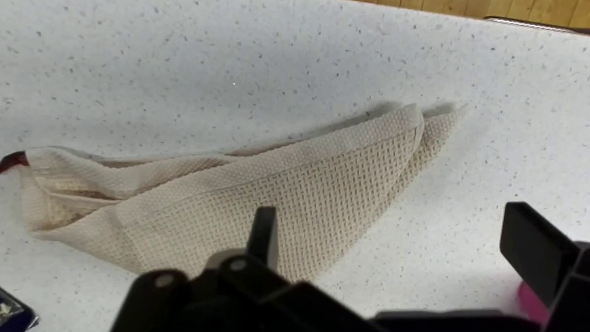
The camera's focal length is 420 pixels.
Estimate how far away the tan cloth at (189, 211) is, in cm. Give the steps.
True size ≈ 28.4 cm
Edge pixels: (29, 229), (404, 187)
Size in pixels = √((404 - 29)² + (229 - 187)²) = 377 px
Depth = focal length · true size / size in pixels = 420 · 28.4 / 377 = 31.6 cm
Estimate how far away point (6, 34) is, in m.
0.274
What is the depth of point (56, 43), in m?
0.277
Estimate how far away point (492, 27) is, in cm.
28.6
